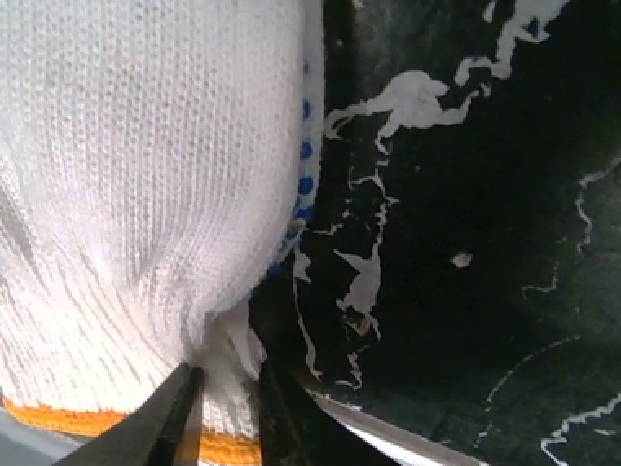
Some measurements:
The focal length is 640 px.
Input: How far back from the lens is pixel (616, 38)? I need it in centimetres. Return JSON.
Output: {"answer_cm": 8.6}
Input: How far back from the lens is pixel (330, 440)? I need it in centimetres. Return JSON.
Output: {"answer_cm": 9.2}
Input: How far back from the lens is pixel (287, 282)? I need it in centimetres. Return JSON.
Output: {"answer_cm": 13.2}
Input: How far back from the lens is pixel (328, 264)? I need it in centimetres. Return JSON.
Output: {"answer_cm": 12.5}
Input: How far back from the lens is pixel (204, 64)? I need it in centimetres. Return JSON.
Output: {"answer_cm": 9.1}
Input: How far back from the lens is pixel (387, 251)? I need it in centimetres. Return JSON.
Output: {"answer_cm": 11.8}
